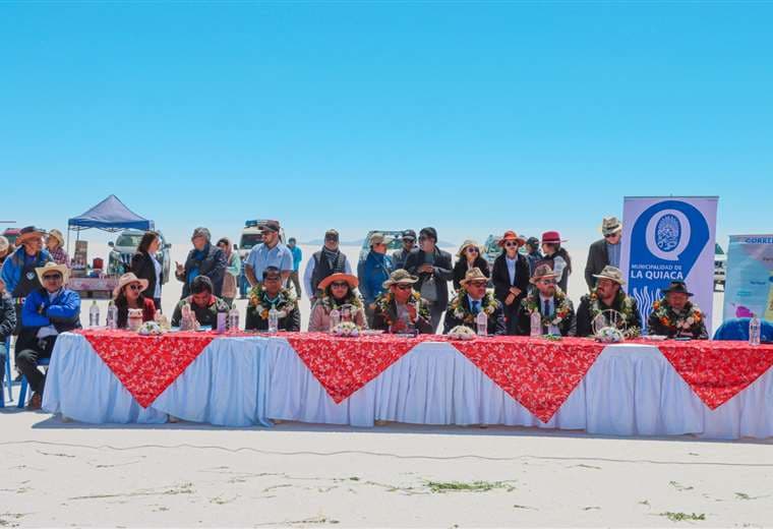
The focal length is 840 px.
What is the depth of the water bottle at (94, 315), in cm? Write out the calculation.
Edges: (94, 299), (94, 327)
Actual size ≈ 26.2 cm
Size in the image = 327 - 299 = 28 px
Depth = focal length * actual size / size in the image = 840 * 26.2 / 28 = 786.0 cm
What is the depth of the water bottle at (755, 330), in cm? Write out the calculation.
Edges: (754, 316), (754, 345)
Actual size ≈ 23.8 cm
Size in the image = 345 - 316 = 29 px
Depth = focal length * actual size / size in the image = 840 * 23.8 / 29 = 689.4 cm
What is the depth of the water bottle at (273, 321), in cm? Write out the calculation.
Edges: (273, 308), (272, 333)
Actual size ≈ 22.2 cm
Size in the image = sqrt((273 - 272)^2 + (333 - 308)^2) = 25 px
Depth = focal length * actual size / size in the image = 840 * 22.2 / 25 = 745.9 cm
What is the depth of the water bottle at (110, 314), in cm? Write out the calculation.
Edges: (111, 300), (111, 328)
Actual size ≈ 25.9 cm
Size in the image = 328 - 300 = 28 px
Depth = focal length * actual size / size in the image = 840 * 25.9 / 28 = 777.0 cm
